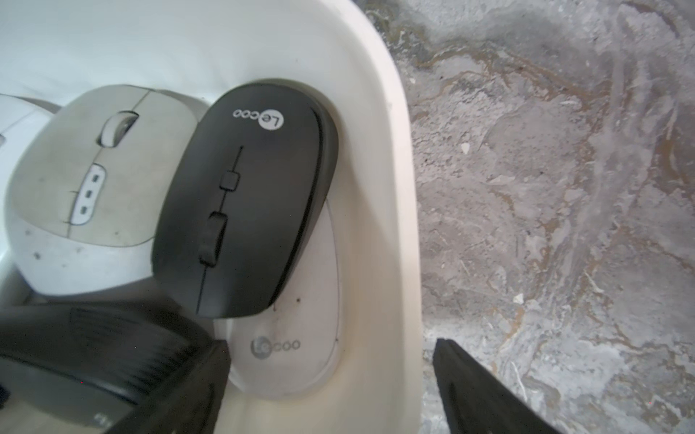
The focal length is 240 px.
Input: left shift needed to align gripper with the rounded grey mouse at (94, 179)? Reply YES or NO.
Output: YES
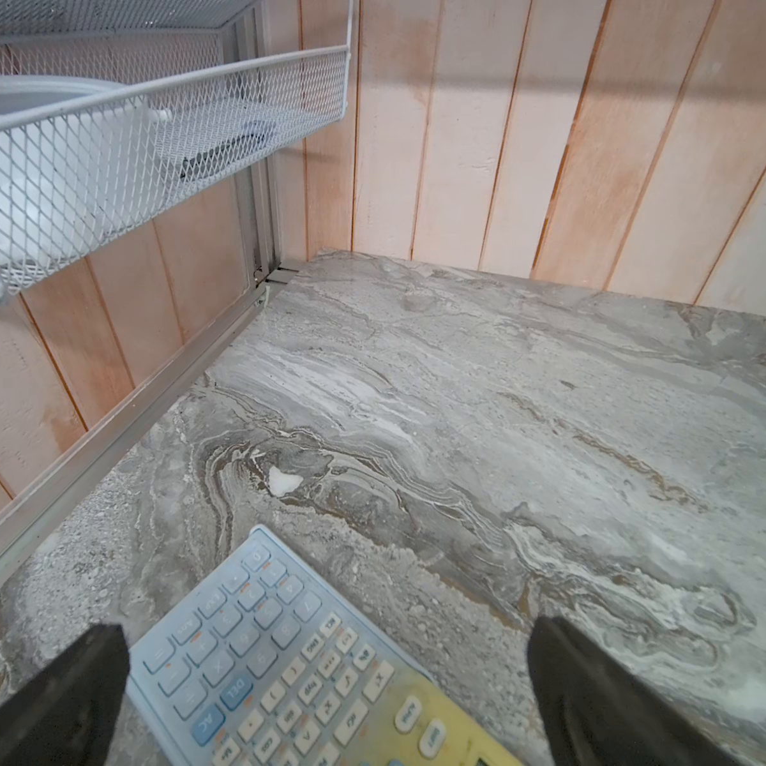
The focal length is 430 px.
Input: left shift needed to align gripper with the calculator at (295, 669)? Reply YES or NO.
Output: YES
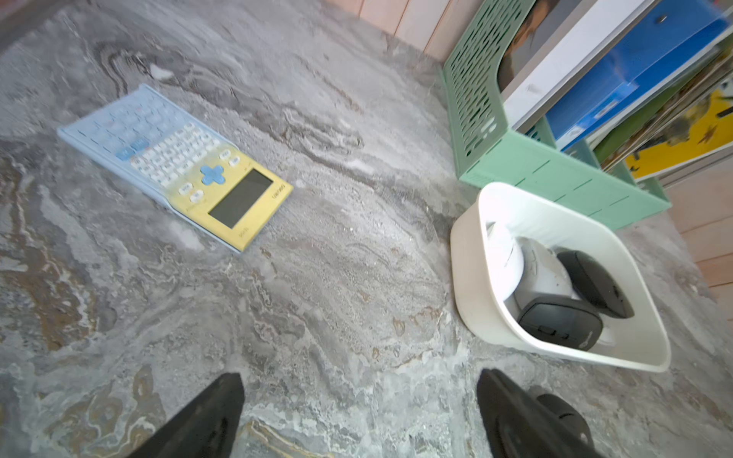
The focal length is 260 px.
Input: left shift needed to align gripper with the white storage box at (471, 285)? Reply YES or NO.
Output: NO
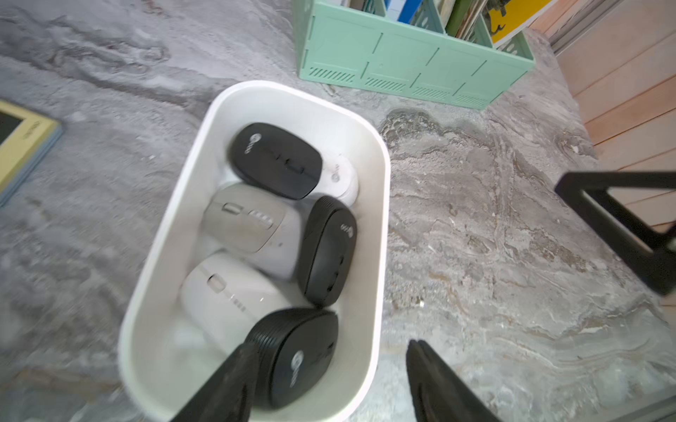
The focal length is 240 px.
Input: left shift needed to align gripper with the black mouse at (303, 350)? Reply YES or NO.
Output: YES
